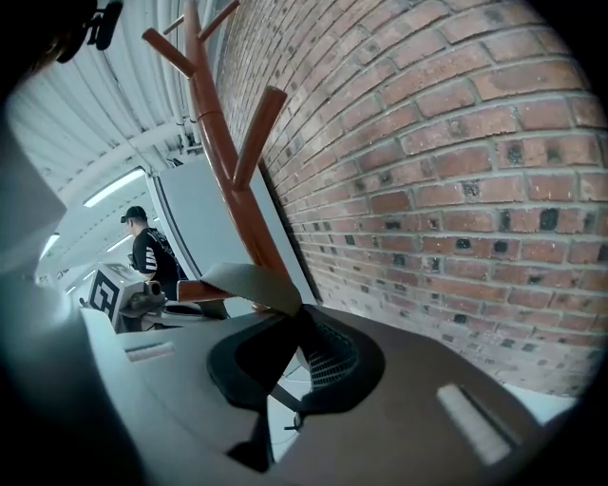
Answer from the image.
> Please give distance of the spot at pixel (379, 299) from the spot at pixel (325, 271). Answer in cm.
33.1 centimeters
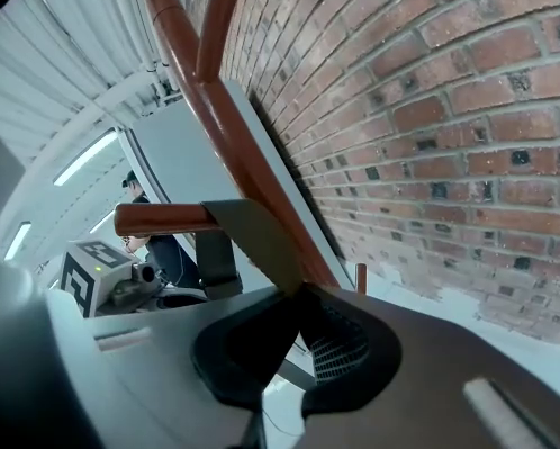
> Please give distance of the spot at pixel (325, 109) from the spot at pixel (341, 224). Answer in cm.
51.7 centimeters
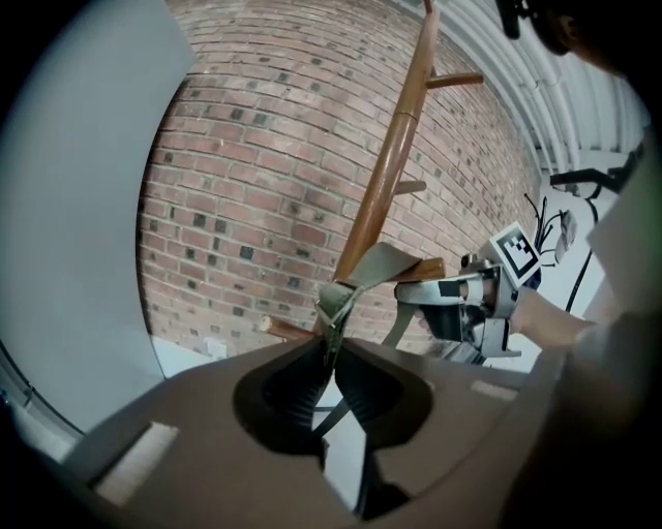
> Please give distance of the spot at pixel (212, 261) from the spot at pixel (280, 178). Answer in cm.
35.0 centimeters
